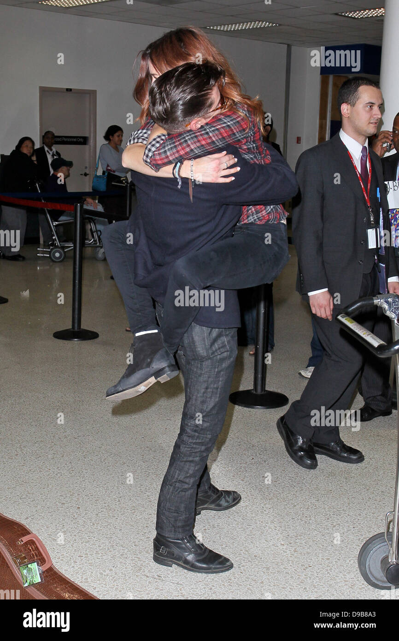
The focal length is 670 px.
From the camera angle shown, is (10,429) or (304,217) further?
(10,429)

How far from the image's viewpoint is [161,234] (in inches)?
73.7

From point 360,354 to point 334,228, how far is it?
0.57 metres

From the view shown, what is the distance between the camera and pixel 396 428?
3.65 meters

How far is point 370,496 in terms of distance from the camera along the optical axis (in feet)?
9.21

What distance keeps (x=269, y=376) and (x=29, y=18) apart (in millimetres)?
8552

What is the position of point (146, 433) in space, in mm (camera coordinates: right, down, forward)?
(-269, 575, 3418)

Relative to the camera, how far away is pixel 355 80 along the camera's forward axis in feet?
9.80

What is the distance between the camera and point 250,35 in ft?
43.4

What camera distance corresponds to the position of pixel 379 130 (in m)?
4.43

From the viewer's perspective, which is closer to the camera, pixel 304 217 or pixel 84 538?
pixel 84 538

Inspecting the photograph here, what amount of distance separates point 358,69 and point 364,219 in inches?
494

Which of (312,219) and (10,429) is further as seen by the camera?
(10,429)

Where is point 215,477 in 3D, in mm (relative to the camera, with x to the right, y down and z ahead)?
(71, 699, 2973)

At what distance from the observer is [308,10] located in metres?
10.8

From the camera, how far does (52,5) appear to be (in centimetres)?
1034

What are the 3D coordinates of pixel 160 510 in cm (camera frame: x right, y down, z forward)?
(-13, 62, 220)

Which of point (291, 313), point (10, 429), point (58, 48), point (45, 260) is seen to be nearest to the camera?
point (10, 429)

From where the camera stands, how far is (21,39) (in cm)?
1051

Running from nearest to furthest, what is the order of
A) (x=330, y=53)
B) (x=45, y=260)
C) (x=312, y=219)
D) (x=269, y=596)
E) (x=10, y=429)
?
(x=269, y=596)
(x=312, y=219)
(x=10, y=429)
(x=45, y=260)
(x=330, y=53)

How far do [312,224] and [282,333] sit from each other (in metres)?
2.79

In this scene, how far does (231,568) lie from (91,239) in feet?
27.9

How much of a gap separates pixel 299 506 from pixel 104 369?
82.0 inches
